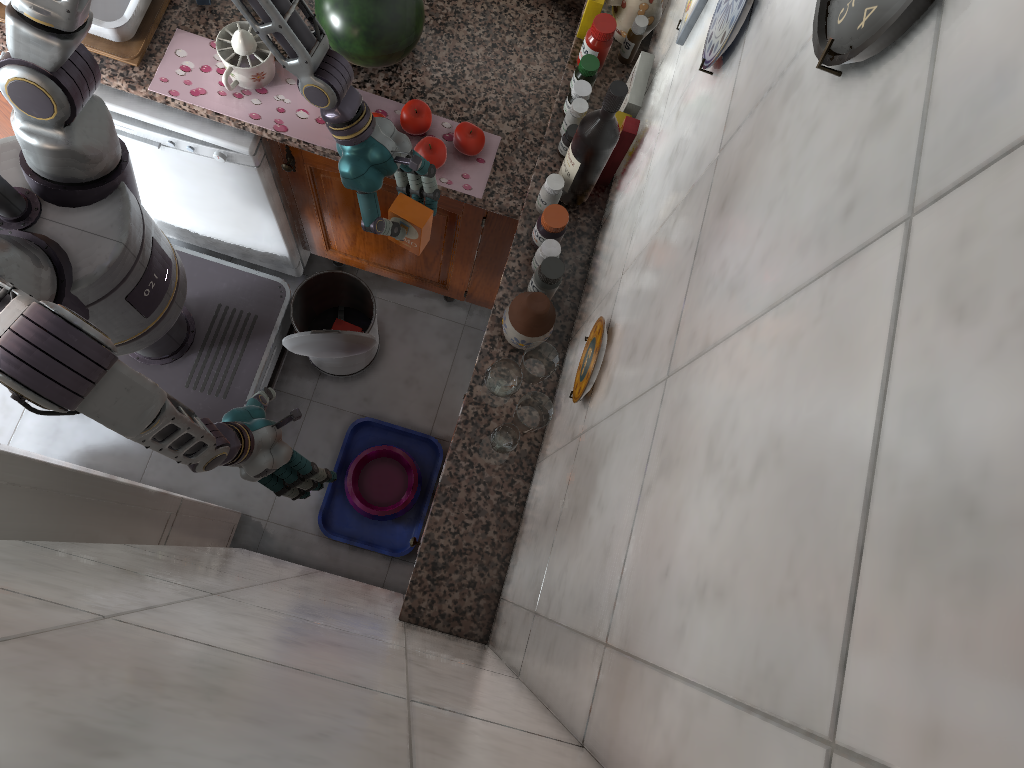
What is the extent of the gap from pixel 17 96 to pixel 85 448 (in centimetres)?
136.0

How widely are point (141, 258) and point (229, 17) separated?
0.638 m

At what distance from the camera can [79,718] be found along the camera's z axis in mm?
362

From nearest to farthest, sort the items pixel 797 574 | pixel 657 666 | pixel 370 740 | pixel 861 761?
pixel 861 761
pixel 797 574
pixel 370 740
pixel 657 666

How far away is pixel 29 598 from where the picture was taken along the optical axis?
0.614 m

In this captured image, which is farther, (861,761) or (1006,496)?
(861,761)

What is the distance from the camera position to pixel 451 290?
2.343 m

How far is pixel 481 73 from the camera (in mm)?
1780

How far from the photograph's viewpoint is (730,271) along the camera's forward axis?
0.656 m

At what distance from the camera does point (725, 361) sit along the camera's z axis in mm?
599

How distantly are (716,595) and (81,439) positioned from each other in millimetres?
2351

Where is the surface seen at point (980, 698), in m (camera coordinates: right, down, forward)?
(0.162, 0.109, 0.254)

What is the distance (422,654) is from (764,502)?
0.662 meters

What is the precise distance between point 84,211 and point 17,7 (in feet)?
1.266

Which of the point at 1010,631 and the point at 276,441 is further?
the point at 276,441

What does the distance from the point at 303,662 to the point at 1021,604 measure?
59.4 cm

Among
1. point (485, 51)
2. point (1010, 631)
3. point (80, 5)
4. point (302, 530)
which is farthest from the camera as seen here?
point (302, 530)

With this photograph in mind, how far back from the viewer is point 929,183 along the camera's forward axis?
0.384m

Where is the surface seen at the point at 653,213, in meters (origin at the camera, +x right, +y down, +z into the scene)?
(0.207, -0.250, 1.080)

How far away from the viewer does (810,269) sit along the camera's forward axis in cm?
49.4

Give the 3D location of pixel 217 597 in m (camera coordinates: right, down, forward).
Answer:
(-0.385, 0.279, 0.964)

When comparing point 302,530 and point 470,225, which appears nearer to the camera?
point 470,225

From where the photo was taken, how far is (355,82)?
1.726 meters
